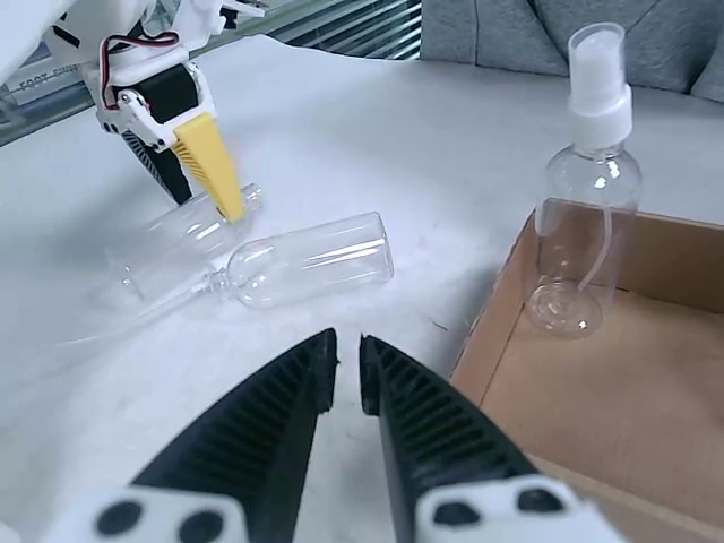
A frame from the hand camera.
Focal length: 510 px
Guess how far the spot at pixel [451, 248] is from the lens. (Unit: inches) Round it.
13 inches
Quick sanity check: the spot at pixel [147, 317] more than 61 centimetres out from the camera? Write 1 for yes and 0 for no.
0
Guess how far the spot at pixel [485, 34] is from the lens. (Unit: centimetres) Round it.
44 centimetres
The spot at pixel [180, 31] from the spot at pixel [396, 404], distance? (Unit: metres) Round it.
0.27 metres
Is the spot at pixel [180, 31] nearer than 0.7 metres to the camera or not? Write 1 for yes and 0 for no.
1
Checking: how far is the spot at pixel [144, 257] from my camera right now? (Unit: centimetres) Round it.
36 centimetres
